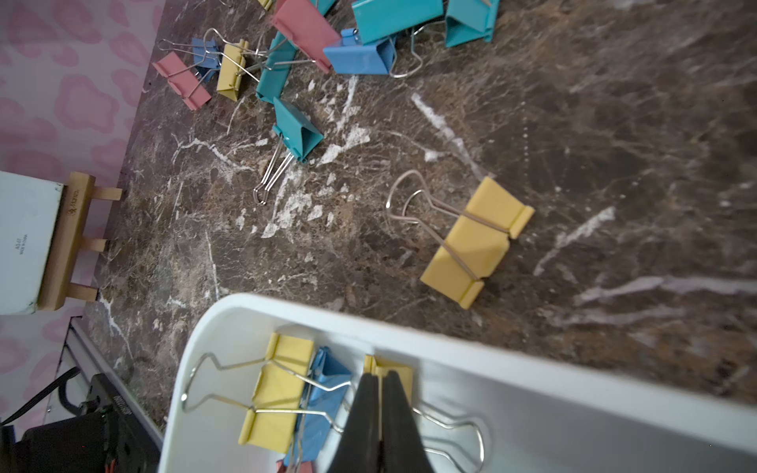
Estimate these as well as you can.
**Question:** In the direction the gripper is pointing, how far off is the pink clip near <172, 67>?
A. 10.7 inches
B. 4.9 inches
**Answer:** A

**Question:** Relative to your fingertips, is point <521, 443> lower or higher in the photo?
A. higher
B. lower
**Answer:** B

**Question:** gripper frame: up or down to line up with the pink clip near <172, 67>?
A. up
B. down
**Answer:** A

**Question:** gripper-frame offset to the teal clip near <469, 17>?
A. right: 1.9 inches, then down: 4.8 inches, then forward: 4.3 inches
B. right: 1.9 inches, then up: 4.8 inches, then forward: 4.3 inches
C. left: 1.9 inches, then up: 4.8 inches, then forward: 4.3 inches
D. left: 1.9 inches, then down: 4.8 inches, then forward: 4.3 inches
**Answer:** B

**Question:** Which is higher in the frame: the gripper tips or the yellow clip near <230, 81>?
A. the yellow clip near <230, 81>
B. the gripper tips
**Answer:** A

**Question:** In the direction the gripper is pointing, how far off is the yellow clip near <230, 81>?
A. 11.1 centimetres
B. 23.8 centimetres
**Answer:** B

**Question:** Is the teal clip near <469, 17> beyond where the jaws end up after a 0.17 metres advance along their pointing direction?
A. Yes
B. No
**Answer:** B

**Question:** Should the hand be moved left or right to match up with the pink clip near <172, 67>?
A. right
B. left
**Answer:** B

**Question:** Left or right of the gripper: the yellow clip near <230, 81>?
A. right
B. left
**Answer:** B

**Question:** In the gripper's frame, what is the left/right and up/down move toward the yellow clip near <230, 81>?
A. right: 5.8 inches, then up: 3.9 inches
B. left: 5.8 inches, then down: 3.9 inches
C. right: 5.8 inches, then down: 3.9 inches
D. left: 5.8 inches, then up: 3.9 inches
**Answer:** D

